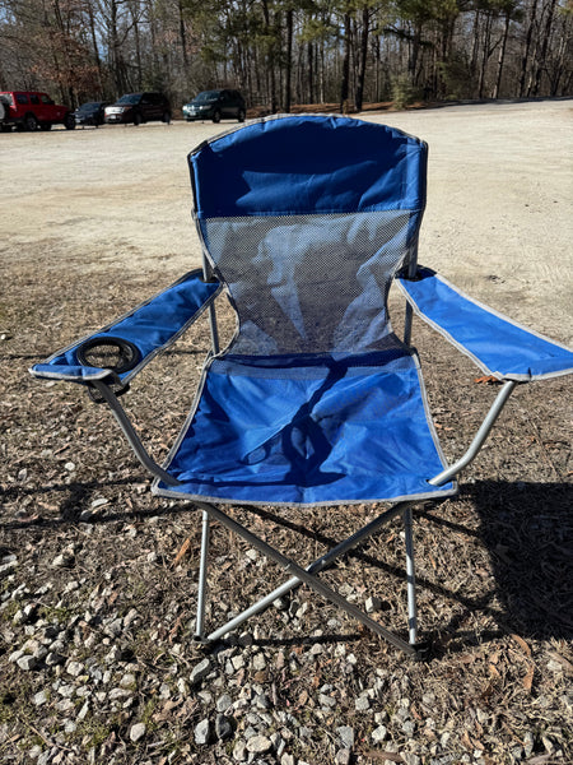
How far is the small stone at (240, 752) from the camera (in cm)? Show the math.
Edge pixels: (239, 740), (239, 762)
Actual size ~ 5.2 cm
Size in pixels = 762 - 740 = 22 px
Focal length ~ 560 px
Distance = focal length * actual size / size in pixels = 560 * 5.2 / 22 = 132.4 cm
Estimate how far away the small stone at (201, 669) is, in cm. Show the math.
Edge pixels: (189, 680), (210, 661)
Actual size ~ 7.6 cm
Size in pixels = sqrt((210 - 189)**2 + (680 - 661)**2) = 28 px
Distance = focal length * actual size / size in pixels = 560 * 7.6 / 28 = 152.0 cm
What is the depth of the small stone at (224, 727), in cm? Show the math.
Edge pixels: (222, 714), (222, 740)
Actual size ~ 6.3 cm
Size in pixels = 740 - 714 = 26 px
Distance = focal length * actual size / size in pixels = 560 * 6.3 / 26 = 135.7 cm
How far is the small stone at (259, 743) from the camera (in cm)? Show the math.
Edge pixels: (246, 745), (271, 745)
Actual size ~ 6.1 cm
Size in pixels = 271 - 246 = 25 px
Distance = focal length * actual size / size in pixels = 560 * 6.1 / 25 = 136.6 cm
